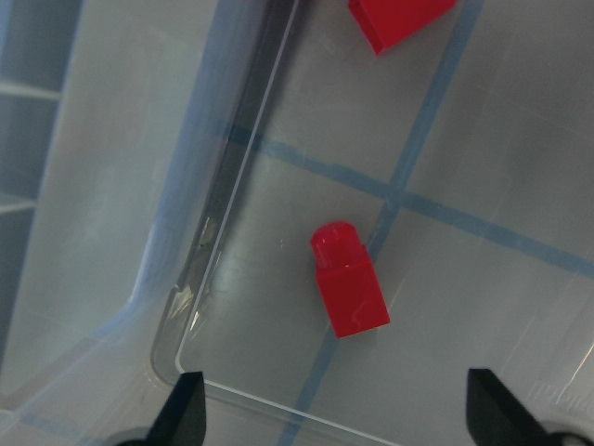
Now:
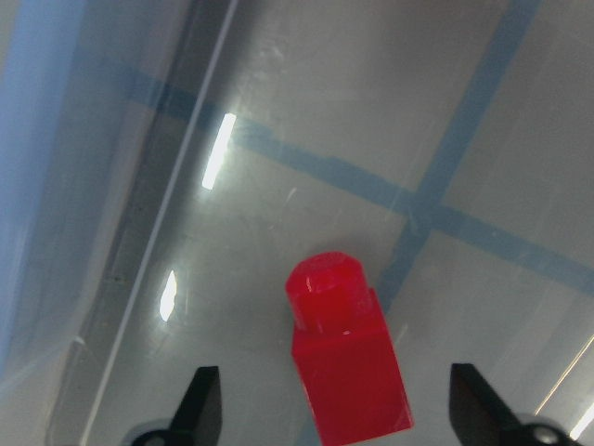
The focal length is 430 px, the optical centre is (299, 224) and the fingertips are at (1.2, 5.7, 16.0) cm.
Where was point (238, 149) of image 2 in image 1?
[277, 161]
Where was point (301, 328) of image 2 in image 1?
[319, 266]
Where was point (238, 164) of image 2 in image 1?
[277, 171]
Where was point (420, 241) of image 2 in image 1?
[393, 214]
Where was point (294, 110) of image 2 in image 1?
[312, 133]
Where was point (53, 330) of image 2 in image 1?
[165, 277]
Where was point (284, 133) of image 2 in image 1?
[306, 149]
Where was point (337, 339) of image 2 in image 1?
[341, 269]
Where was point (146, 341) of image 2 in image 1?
[220, 284]
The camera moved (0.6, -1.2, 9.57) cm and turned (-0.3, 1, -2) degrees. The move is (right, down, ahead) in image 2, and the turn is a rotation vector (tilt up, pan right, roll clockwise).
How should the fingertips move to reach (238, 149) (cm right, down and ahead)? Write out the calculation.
Match in image 1: (277, 161)
Lens distortion: small
Without the rotation = (277, 161) rotated by (0.3, -1, 2) degrees = (272, 158)
Parallax in x = 272 − 238 = 34 px
Pixels from centre = 272 − 299 = -27 px
Depth = (focal length × move right − pixels from centre × move ahead) ÷ parallax = (430 × 0.6 − (-27) × 9.57) ÷ 34 = (258 − (-258.39)) ÷ 34 = 516.39 ÷ 34 = 15.2 cm
Right of the camera = (x − centre x) × depth ÷ focal length = (238 − 299) × 15.2 ÷ 430 = -2.2 cm
Down from the camera = (y − centre y) × depth ÷ focal length = (149 − 224) × 15.2 ÷ 430 = -2.7 cm
Offset = (right, down, depth) − fingertips = (-2.2, -2.7, 15.2) − (1.2, 5.7, 16.0) = (-3.4, -8.4, -0.8) cm
Between the fingers? no
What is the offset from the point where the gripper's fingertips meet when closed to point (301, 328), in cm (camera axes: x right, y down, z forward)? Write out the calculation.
Match in image 1: (319, 266)
Lens distortion: small
Without the rotation = (319, 266) rotated by (0.3, -1, 2) degrees = (310, 264)
Parallax in y = 264 − 328 = -64 px
Pixels from centre = 264 − 224 = 40 px
Depth = (focal length × move down − pixels from centre × move ahead) ÷ parallax = (430 × (-1.2) − 40 × 9.57) ÷ (-64) = (-516 − 382.8) ÷ (-64) = -898.8 ÷ (-64) = 14.0 cm
Right of the camera = (x − centre x) × depth ÷ focal length = (301 − 299) × 14.0 ÷ 430 = 0.1 cm
Down from the camera = (y − centre y) × depth ÷ focal length = (328 − 224) × 14.0 ÷ 430 = 3.4 cm
Offset = (right, down, depth) − fingertips = (0.1, 3.4, 14.0) − (1.2, 5.7, 16.0) = (-1.1, -2.3, -2.0) cm
Between the fingers? no
